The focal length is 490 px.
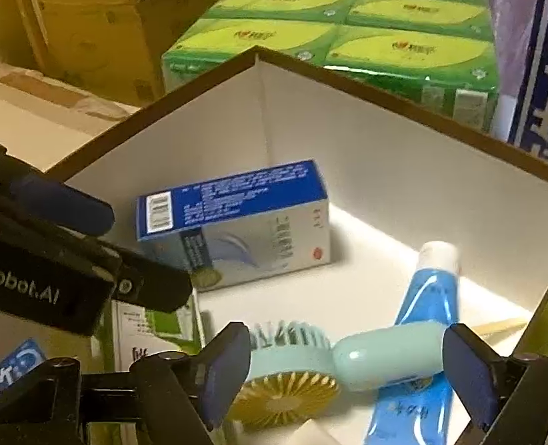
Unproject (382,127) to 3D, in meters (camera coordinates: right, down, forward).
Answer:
(0.066, -0.059, 0.300)

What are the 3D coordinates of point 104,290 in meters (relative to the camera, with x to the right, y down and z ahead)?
(-0.048, 0.019, 0.135)

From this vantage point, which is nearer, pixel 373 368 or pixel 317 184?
pixel 373 368

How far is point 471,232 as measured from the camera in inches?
11.64

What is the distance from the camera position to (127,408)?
3.62 inches

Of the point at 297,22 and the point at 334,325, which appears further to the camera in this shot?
the point at 297,22

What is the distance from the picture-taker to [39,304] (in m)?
0.123

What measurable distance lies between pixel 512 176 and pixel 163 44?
37.29 inches

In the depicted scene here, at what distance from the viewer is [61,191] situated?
218mm

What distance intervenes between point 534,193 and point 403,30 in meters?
0.209

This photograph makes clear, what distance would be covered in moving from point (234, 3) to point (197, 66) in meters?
0.111

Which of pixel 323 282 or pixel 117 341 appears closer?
pixel 117 341

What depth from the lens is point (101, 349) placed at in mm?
262

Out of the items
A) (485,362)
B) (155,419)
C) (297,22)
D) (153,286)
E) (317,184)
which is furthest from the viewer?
(297,22)

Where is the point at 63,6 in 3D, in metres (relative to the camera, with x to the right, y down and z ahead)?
(-0.523, -0.508, 1.049)

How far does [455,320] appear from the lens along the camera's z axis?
11.21 inches

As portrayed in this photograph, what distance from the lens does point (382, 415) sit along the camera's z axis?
26.4 cm

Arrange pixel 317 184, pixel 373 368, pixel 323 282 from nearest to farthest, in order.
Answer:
pixel 373 368
pixel 317 184
pixel 323 282

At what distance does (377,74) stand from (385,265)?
13.8 cm

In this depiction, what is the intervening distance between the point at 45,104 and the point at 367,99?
3.455 ft

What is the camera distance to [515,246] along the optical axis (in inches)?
10.84

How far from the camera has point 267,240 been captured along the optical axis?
0.315m

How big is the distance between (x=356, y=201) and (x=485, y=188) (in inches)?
4.46
